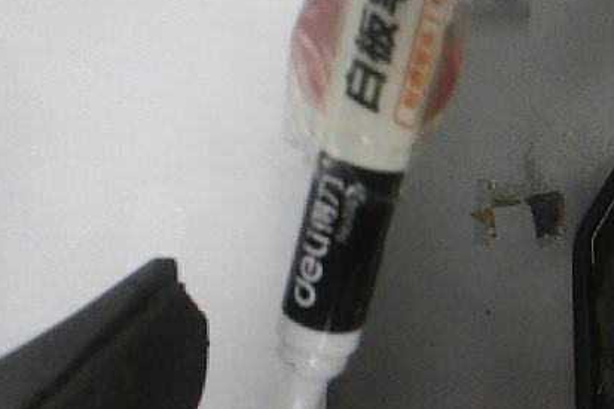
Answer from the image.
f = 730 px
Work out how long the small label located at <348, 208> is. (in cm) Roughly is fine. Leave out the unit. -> 3
